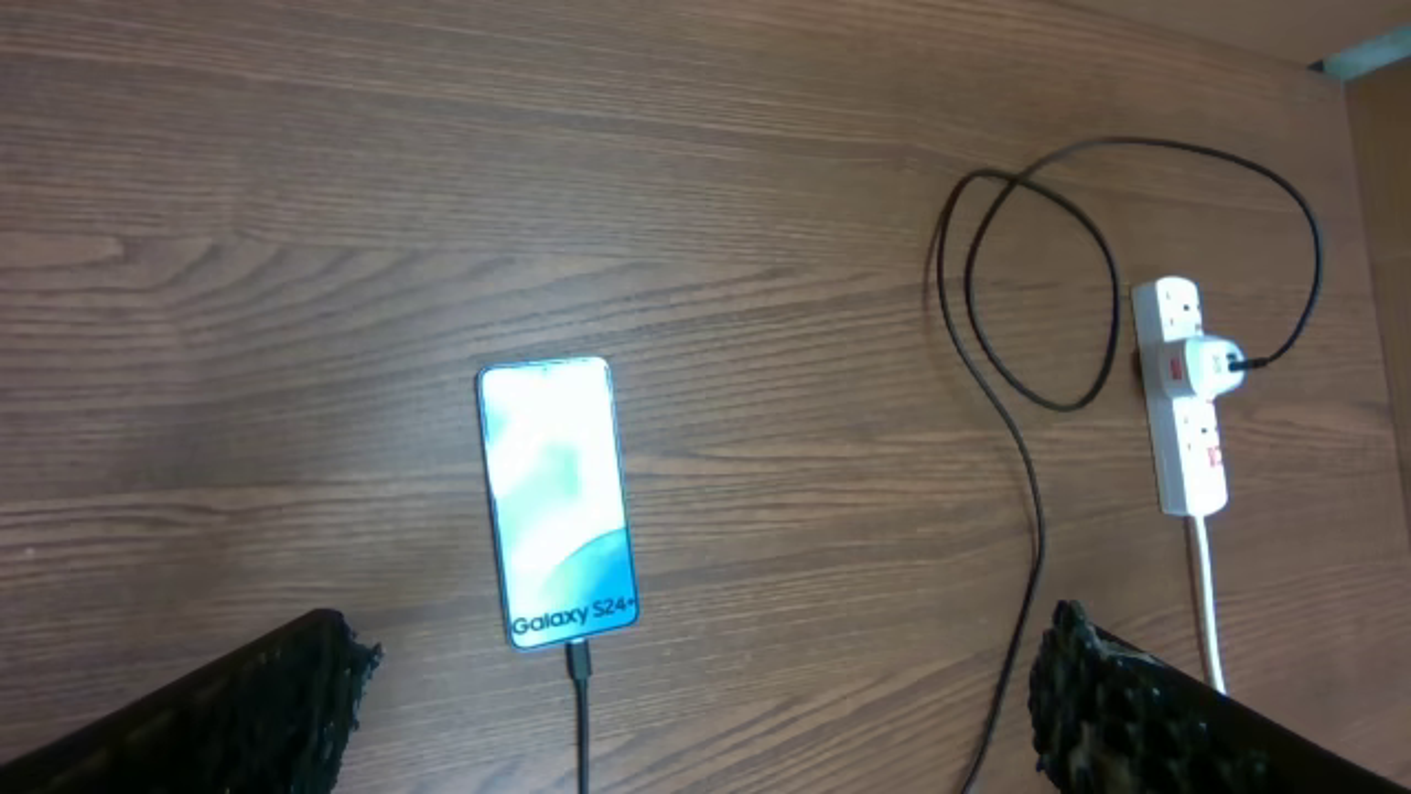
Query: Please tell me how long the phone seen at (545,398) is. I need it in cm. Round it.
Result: 16 centimeters
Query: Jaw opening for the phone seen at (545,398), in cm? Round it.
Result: 7 centimeters
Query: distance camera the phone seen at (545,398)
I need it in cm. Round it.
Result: 41 centimeters
